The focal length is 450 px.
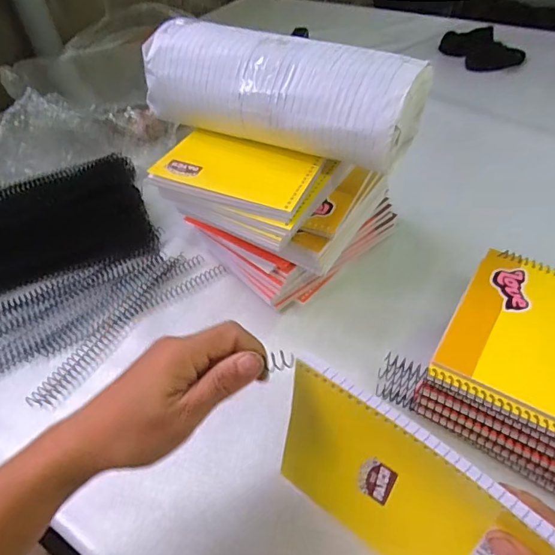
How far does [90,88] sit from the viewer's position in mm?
948

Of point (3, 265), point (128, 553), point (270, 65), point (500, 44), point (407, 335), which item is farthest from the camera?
point (500, 44)

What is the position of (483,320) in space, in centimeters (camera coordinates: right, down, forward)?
(17.4, 3.6, 38.1)

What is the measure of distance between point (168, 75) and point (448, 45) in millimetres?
727

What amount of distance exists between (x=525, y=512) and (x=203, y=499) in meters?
0.246

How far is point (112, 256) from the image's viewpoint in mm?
568

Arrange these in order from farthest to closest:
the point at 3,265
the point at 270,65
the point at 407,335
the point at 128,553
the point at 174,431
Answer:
the point at 3,265, the point at 407,335, the point at 270,65, the point at 128,553, the point at 174,431

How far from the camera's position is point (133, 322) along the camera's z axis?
500mm

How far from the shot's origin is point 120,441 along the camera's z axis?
0.833 ft

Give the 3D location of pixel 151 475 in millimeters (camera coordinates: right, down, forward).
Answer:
(-107, 169, 386)

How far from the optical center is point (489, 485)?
233mm

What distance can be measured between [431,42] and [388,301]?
706 mm

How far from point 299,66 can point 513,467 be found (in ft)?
1.222

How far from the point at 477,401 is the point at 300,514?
0.531 feet

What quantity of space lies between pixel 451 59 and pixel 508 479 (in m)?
0.828

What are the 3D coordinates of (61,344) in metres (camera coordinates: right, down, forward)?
(-0.231, 0.071, 0.483)

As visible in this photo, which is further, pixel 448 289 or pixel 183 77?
pixel 448 289

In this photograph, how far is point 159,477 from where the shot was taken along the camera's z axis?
0.385 m

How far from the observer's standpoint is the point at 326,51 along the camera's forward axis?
0.382 metres

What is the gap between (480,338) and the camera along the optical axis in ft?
1.209

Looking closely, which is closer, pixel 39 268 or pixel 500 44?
pixel 39 268

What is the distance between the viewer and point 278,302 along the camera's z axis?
19.31 inches

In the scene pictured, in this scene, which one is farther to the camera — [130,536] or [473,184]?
[473,184]
